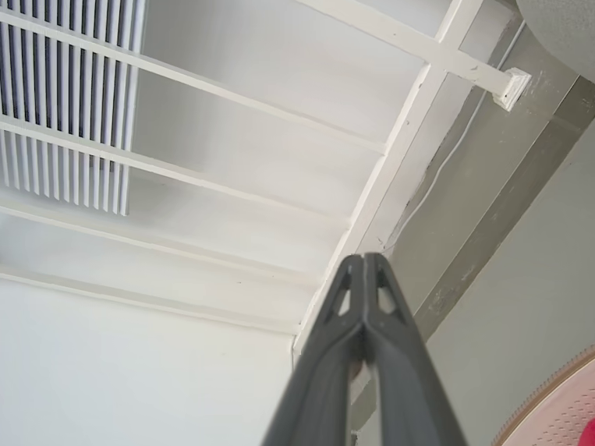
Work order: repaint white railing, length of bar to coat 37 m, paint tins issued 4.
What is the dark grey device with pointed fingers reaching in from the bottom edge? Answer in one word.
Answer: Gripper
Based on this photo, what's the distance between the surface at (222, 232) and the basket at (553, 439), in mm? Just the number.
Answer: 943
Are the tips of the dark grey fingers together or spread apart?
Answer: The tips of the fingers are together.
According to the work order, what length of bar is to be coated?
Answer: The length of bar to be coated is 37 m.
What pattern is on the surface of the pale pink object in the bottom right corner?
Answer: Rows of small dots or holes
